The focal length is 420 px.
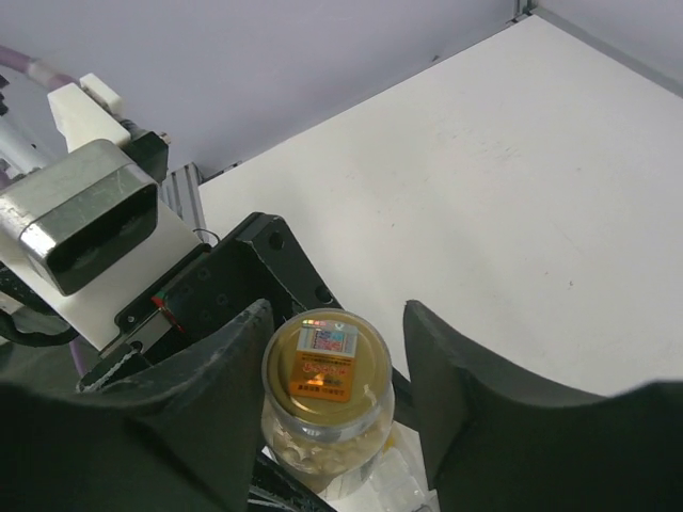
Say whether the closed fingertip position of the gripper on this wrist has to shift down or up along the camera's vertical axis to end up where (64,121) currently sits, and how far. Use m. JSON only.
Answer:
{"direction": "up", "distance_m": 0.064}

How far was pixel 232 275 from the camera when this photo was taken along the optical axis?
0.180 meters

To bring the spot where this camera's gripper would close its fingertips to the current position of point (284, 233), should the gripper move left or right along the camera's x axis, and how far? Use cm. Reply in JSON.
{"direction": "left", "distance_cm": 2.4}

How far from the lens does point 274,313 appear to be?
19.9 centimetres

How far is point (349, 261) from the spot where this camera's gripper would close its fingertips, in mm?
428

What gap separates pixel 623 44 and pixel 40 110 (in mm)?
931

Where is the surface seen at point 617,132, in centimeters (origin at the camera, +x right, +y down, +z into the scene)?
(37.6, -17.3, 56.3)

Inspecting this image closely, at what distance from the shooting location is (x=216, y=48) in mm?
683

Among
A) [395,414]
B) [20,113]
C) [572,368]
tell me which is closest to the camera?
[395,414]

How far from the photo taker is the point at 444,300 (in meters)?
0.506

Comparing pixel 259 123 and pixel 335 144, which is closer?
pixel 335 144

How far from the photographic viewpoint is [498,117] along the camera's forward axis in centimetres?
64.1

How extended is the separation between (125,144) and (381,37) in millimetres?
746

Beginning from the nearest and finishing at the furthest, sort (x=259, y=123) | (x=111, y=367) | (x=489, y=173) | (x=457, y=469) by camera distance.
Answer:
(x=457, y=469) → (x=111, y=367) → (x=489, y=173) → (x=259, y=123)

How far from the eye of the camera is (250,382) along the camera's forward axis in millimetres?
114

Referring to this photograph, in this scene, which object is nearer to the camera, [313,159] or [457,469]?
[457,469]

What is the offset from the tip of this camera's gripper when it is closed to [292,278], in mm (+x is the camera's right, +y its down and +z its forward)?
(-20, -9, 32)

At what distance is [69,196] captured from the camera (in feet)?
0.396

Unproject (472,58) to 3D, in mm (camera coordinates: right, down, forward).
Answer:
(232, -361, 740)

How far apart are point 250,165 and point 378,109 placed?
253 mm

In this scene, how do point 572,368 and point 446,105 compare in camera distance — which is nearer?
point 572,368

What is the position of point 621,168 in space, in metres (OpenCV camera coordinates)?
(0.360, -0.118, 0.532)

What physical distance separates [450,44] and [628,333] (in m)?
0.654

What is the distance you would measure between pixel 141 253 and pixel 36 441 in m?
0.135

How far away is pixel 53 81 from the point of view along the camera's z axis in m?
0.148

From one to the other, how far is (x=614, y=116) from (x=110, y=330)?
672 mm

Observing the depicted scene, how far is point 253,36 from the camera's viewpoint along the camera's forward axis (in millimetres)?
689
